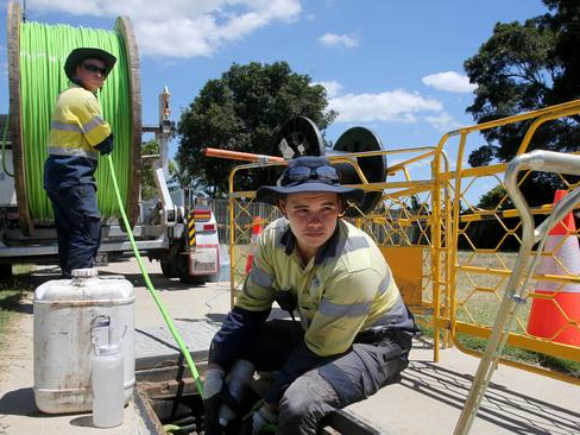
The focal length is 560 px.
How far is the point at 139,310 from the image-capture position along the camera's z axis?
6.03 m

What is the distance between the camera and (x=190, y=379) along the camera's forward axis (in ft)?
11.9

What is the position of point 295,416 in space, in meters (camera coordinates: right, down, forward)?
(0.02, 0.85, 2.38)

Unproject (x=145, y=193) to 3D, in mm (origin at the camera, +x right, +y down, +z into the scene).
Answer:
(-6647, -1123, 25950)

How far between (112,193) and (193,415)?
3.45 m

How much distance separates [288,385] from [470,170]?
187cm

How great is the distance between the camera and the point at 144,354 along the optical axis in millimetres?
3665

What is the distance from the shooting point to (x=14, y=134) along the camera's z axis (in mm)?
5696

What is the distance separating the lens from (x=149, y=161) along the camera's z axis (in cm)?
911

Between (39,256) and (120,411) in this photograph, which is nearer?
(120,411)

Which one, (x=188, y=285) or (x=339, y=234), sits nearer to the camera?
(x=339, y=234)

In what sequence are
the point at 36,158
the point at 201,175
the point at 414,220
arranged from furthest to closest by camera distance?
the point at 201,175 → the point at 36,158 → the point at 414,220

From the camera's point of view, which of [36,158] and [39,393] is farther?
[36,158]

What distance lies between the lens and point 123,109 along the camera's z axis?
6.28 meters

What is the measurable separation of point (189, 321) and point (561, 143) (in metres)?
21.7

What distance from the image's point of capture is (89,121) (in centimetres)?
459

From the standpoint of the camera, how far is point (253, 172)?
7424 mm

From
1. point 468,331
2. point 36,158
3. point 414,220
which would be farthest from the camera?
point 36,158

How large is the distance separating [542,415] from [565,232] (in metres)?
2.00

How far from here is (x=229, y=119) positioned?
94.9 feet

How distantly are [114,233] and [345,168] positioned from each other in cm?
393

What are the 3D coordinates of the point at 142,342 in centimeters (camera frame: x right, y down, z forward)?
(-107, 91, 407)

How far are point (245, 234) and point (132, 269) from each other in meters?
5.95
